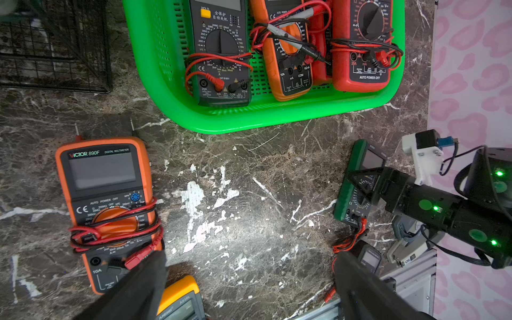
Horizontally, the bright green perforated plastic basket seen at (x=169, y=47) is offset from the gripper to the left.
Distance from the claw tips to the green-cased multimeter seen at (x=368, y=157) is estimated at 384 millimeters.
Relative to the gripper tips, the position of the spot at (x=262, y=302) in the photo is lower.
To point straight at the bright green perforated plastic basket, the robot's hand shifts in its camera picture up.
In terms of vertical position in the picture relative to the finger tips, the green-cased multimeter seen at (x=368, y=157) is further up.
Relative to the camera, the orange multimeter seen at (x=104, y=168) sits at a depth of 197 millimeters.
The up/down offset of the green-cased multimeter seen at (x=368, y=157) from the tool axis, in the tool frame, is 79 millimeters down.
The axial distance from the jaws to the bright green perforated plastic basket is 210 millimeters.
